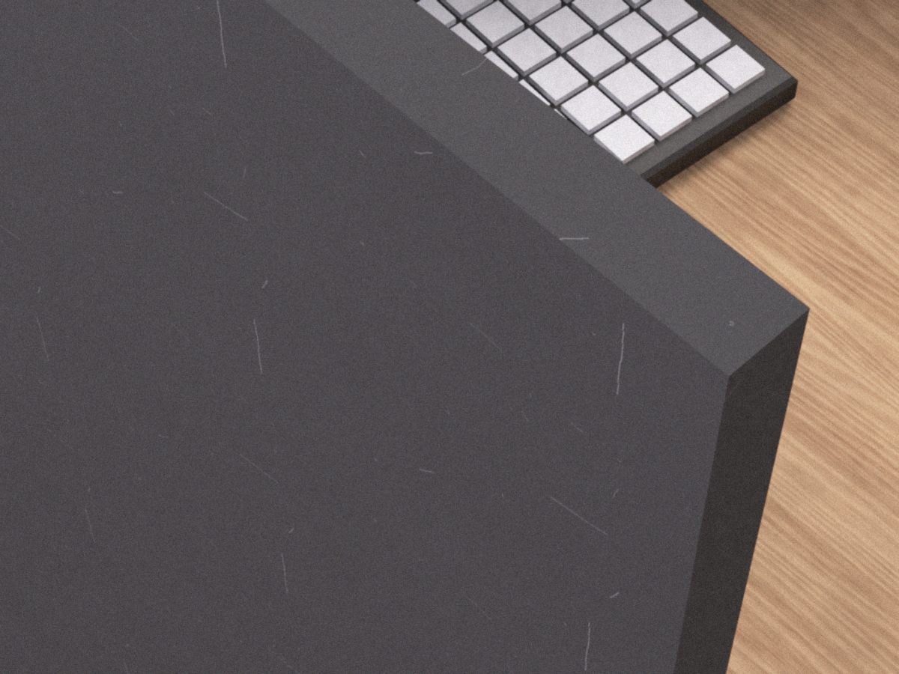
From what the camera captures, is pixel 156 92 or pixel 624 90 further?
pixel 624 90

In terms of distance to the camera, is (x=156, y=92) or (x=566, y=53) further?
(x=566, y=53)

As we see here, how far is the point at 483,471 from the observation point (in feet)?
1.517

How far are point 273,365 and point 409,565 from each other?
5.8 cm

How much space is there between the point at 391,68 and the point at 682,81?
46.4cm

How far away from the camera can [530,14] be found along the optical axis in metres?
0.872

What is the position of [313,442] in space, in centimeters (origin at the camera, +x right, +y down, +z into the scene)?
(-3.2, 2.5, 53.0)

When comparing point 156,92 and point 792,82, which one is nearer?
point 156,92

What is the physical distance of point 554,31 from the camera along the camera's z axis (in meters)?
0.867

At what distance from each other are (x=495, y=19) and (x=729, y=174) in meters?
0.111

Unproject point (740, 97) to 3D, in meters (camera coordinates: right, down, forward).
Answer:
(0.111, -0.091, 0.851)

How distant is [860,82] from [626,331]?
521 millimetres

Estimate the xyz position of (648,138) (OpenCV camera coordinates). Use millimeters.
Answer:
(75, -74, 835)

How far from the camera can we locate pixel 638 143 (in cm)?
83.4

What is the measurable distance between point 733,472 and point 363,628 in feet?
0.684

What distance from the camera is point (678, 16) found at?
871 millimetres

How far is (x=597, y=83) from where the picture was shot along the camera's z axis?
0.855 metres

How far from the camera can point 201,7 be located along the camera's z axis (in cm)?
43.3

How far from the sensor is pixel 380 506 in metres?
0.521

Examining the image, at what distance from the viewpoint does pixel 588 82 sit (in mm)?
855

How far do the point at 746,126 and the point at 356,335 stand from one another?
0.415 meters
